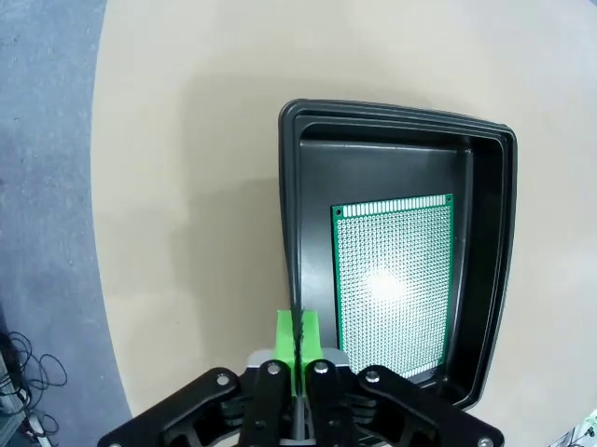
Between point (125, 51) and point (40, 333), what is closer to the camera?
point (125, 51)

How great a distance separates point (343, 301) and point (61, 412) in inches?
60.41

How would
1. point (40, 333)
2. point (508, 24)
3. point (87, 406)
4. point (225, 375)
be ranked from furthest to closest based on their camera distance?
point (87, 406) > point (40, 333) > point (508, 24) > point (225, 375)

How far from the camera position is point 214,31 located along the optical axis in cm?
16.4

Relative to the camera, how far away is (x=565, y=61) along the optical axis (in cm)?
21.3

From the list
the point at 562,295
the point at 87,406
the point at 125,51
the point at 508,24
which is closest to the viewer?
the point at 125,51

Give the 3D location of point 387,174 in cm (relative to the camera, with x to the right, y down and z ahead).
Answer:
(4.3, -2.6, 16.0)

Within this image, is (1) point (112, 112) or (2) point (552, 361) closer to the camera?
(1) point (112, 112)

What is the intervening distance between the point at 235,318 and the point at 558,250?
0.892 ft

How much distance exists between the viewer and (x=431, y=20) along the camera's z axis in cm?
18.5

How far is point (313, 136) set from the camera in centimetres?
14.4

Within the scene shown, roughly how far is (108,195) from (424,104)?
197mm

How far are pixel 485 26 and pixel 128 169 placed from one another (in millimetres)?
265

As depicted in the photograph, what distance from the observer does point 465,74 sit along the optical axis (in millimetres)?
195

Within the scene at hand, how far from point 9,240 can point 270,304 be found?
1.236 m

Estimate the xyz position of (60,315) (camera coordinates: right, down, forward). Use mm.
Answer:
(-855, 313, 959)

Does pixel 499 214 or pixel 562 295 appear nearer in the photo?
pixel 499 214

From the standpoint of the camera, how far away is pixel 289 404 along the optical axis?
0.096 meters

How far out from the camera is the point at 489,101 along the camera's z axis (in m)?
0.201

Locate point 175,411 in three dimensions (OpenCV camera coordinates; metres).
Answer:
(-0.035, 0.052, 0.081)

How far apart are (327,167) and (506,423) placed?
0.323m

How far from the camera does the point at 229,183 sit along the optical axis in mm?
178

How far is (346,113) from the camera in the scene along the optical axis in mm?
122
